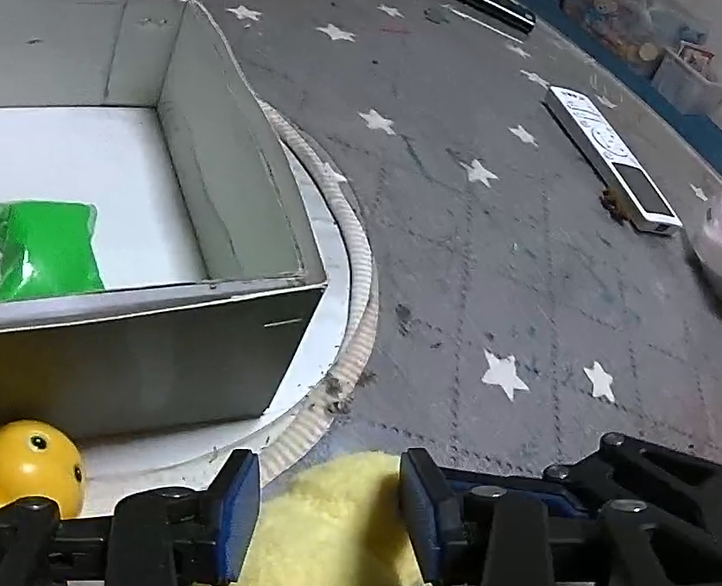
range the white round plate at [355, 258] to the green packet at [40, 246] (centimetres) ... 15.1
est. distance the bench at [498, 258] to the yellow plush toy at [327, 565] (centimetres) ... 23.9
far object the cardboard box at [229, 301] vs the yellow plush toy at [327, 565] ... cardboard box
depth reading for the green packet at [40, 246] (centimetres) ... 19.2
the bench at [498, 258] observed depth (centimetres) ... 34.0
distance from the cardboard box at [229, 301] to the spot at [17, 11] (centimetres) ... 20.2
